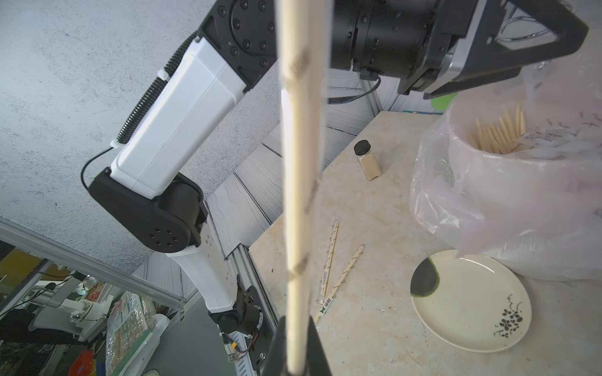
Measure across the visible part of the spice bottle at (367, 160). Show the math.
Physical span ≈ 10.8 cm
Endpoints: (359, 141), (374, 177)
Span in the image = √((374 − 359)² + (177 − 141)²) = 39 px
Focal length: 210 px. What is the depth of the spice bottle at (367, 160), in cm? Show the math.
Depth = focal length × physical span / span in the image = 210 × 10.8 / 39 = 58.2 cm
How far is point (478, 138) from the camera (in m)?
0.302
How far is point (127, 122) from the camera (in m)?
0.230
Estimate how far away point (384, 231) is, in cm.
49.4
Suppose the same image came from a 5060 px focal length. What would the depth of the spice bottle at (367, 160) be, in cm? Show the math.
Depth = focal length × physical span / span in the image = 5060 × 10.8 / 39 = 1401.2 cm
